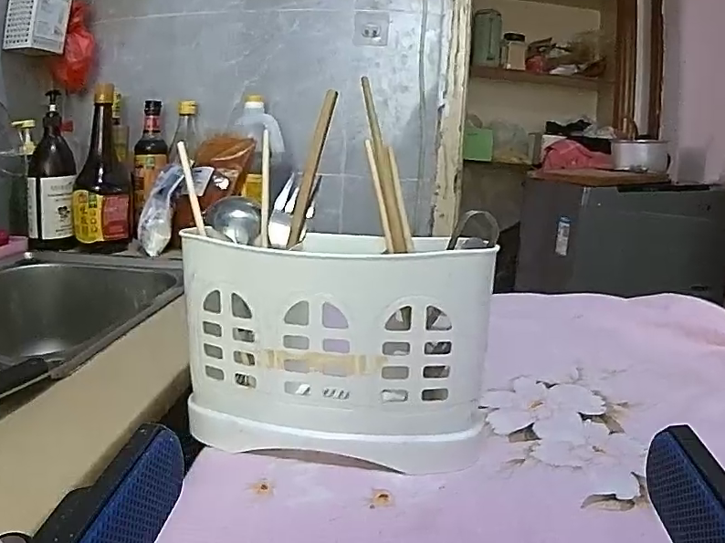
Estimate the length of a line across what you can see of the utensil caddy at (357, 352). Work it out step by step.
Real span ≈ 17.3 cm
Opposite edges: (189, 346), (483, 358)
Span in the image = √((483 - 189)² + (358 - 346)²) = 294 px
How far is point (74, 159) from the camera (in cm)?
80.4
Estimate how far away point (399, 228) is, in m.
0.34
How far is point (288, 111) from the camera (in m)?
0.94
